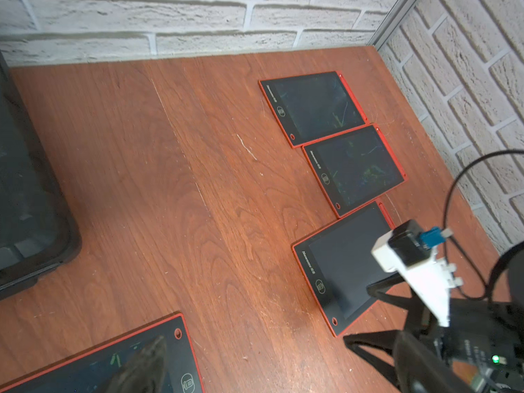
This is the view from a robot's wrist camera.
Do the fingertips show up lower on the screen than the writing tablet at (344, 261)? yes
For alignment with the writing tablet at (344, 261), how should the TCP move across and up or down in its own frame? 3.9 inches to the right, then 6.3 inches down
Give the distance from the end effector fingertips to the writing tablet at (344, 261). 12.1 inches
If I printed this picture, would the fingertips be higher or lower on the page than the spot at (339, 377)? higher
